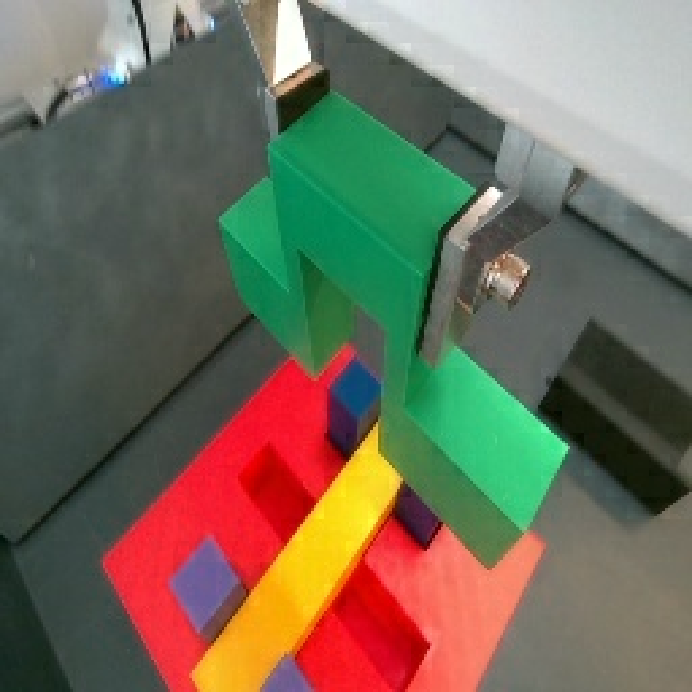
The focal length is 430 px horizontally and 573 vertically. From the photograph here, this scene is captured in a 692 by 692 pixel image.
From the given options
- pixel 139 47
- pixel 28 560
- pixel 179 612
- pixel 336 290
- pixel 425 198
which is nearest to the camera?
pixel 425 198

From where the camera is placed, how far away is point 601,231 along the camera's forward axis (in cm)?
53.4

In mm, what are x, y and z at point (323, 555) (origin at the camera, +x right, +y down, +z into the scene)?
(-10, 102, 278)

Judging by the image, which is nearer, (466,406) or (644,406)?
(466,406)

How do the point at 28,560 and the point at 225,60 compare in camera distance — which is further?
the point at 225,60

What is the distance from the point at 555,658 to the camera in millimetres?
325

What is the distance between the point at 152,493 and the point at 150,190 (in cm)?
21.2

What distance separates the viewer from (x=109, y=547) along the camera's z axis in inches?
14.11

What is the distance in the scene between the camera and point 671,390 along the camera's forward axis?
0.40 m

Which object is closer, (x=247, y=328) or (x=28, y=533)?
(x=28, y=533)

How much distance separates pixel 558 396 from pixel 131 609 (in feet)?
1.24

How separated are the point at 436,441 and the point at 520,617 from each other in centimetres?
25.1

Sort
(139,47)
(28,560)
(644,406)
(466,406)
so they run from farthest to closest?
(139,47), (644,406), (28,560), (466,406)

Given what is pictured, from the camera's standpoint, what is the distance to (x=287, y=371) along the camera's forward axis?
374mm

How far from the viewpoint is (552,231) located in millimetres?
537

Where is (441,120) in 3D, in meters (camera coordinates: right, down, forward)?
(0.152, -0.250, 0.613)

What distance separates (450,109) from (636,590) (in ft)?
1.65

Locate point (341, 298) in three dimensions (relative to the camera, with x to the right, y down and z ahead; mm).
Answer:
(2, -18, 205)

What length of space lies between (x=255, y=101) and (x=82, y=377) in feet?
0.88

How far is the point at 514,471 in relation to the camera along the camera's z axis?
0.501 feet

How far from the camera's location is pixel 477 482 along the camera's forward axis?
0.15m

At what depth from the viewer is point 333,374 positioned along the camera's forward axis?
1.228 ft

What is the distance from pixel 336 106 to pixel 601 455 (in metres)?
0.37
